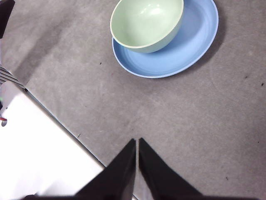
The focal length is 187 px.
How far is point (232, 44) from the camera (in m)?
0.318
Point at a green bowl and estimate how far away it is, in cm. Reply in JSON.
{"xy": [145, 23], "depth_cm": 39.0}
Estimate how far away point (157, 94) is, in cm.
33.9
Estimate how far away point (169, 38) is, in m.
0.320
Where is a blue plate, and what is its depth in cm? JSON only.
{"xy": [189, 46], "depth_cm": 34.3}
